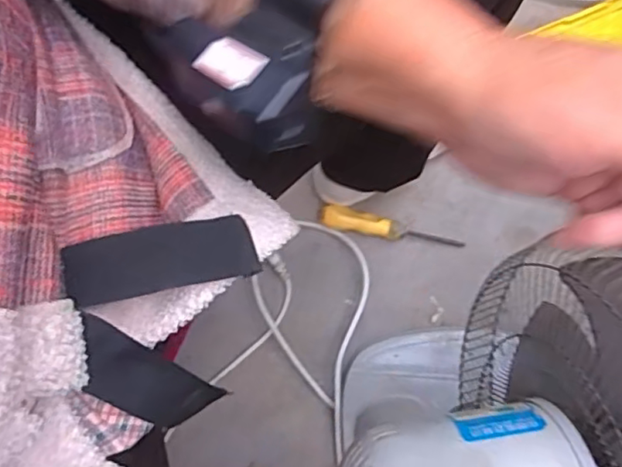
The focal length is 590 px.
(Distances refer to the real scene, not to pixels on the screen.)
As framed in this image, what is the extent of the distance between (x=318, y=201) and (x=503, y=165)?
0.510 metres

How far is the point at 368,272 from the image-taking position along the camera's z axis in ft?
2.375

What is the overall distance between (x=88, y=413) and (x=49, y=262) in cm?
9.7

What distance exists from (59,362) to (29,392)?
1.4 centimetres

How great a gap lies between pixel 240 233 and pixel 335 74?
100 mm

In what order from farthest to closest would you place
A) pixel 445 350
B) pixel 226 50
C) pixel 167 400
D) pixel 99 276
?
pixel 445 350 → pixel 167 400 → pixel 99 276 → pixel 226 50

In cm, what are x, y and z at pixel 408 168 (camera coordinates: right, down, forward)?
(11.1, -7.3, 65.0)

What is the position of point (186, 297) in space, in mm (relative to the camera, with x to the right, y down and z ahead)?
(-60, 32, 302)

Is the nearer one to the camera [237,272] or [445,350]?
[237,272]

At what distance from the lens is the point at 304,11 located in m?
0.243

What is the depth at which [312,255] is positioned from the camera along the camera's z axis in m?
0.755

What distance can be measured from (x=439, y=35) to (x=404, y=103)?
0.032 m

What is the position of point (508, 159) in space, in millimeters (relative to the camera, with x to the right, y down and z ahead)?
(80, -30, 229)

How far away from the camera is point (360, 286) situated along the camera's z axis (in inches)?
28.61

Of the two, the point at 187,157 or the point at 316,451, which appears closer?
the point at 187,157

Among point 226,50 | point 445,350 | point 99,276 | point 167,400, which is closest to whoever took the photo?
point 226,50

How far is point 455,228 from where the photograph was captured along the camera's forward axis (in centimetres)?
72.4

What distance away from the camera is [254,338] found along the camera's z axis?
719 millimetres

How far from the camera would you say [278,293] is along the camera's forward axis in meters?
0.729

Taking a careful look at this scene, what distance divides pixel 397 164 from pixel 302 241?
17.4cm

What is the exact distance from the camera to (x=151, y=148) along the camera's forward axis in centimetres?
33.0

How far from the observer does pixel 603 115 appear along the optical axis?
0.200 meters
